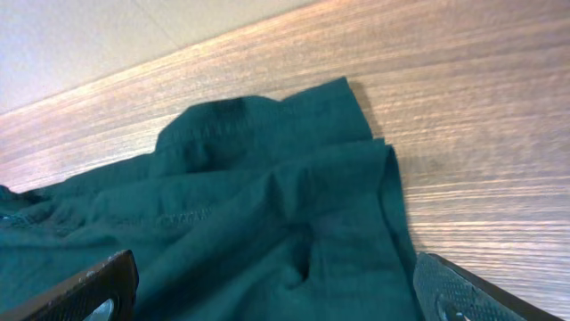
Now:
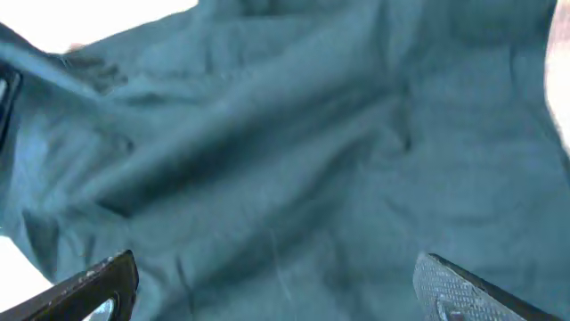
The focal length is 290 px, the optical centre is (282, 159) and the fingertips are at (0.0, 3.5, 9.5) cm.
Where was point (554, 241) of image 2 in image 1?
out of view
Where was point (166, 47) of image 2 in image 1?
[126, 194]
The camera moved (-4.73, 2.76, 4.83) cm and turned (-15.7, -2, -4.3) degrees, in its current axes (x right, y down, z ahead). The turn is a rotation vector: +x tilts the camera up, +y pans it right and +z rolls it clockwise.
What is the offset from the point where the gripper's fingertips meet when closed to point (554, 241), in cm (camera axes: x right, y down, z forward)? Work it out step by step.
Same point in image 1: out of view, so can't triangulate
Estimated depth ~ 14.7 cm
Right of the camera ~ 14.0 cm
Down from the camera ~ 4.2 cm
Offset = (right, down, depth) - fingertips = (14.0, 4.2, 14.7) - (0.0, 3.5, 9.5) = (14.0, 0.7, 5.2) cm
Between the fingers? no
